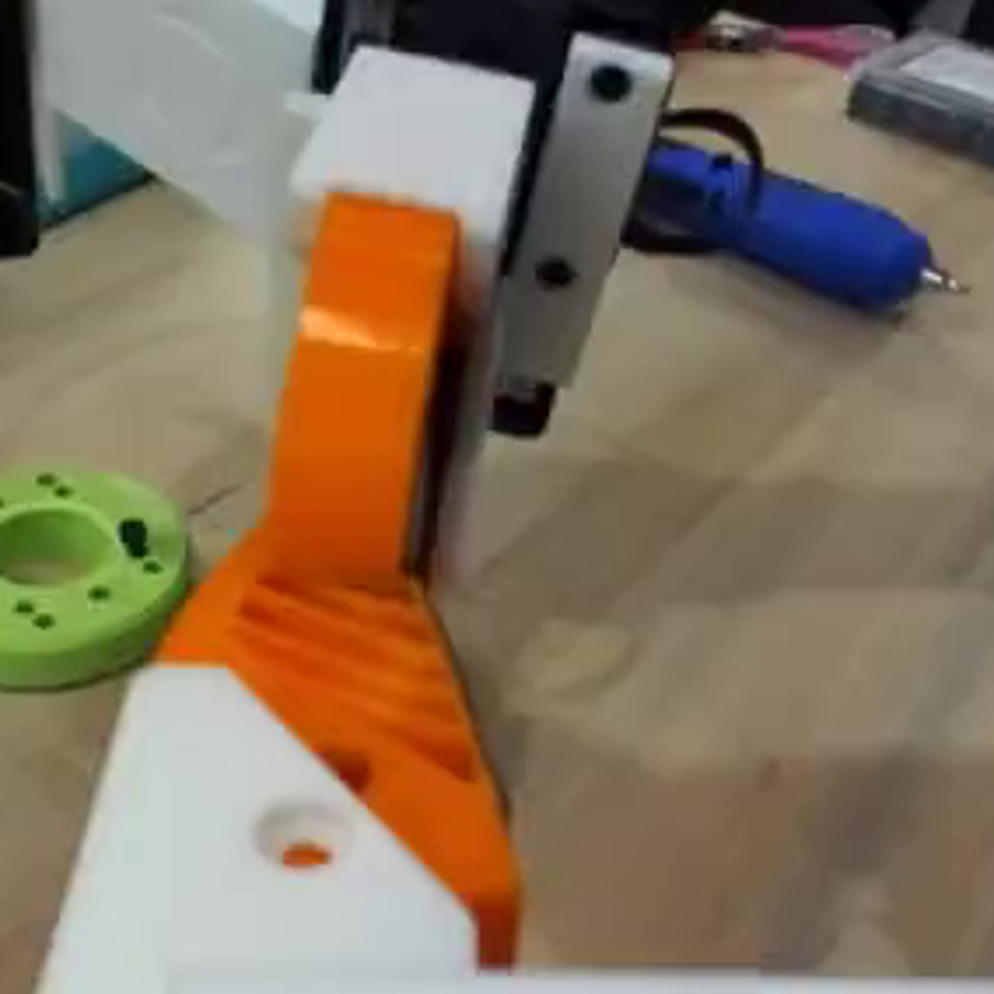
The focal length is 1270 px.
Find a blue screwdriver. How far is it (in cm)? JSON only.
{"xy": [810, 232], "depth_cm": 61.6}
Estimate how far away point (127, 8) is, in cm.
27.7
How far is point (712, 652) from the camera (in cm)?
42.0
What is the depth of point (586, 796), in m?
0.367
